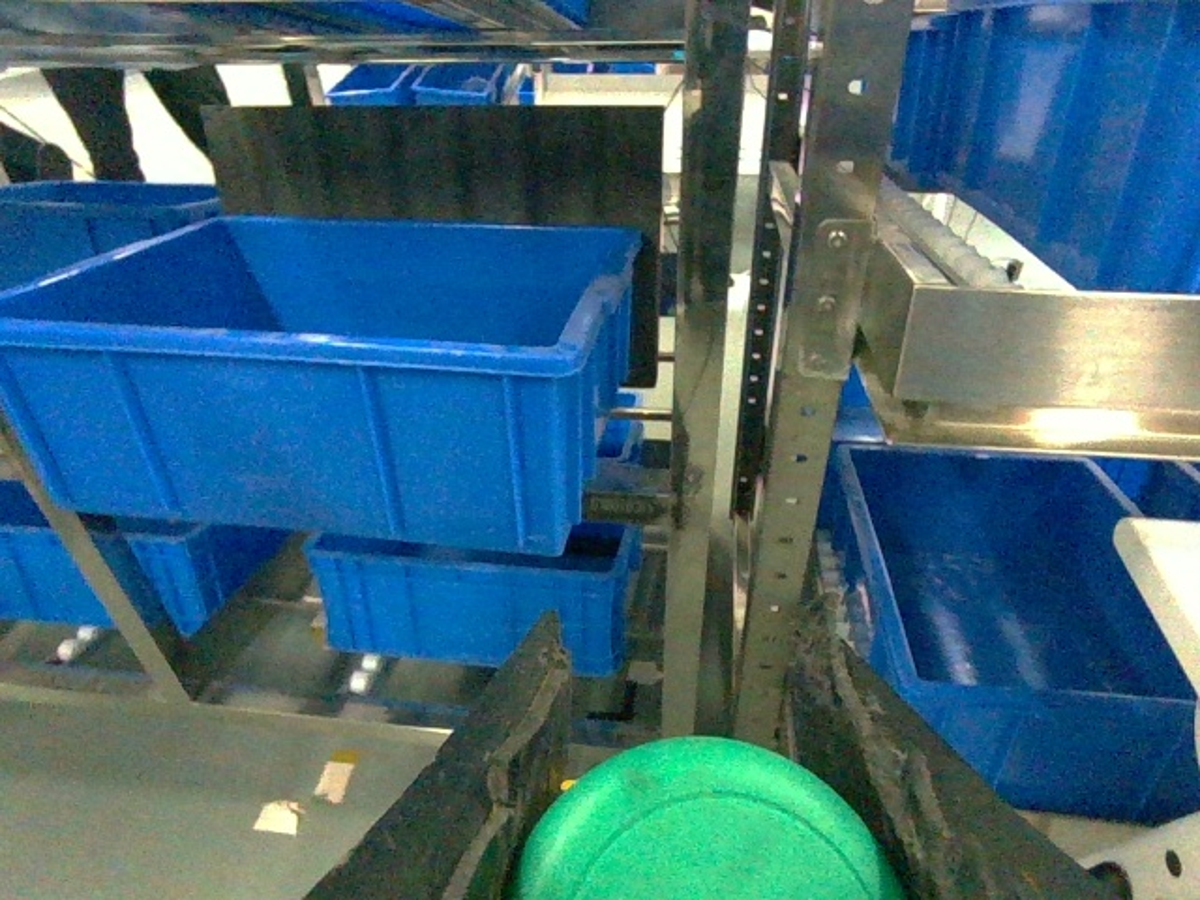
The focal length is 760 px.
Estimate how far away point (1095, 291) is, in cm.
41.8
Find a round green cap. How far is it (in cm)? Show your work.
Location: (685, 816)
Edges: (542, 818), (857, 818)
Size in pixels = 857 − 542 = 315 px
Physical size ≈ 3.2 cm
Depth = focal length × physical size ÷ size in pixels = 760 × 3.2 ÷ 315 = 7.7 cm
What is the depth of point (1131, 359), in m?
0.430
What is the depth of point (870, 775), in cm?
7.1
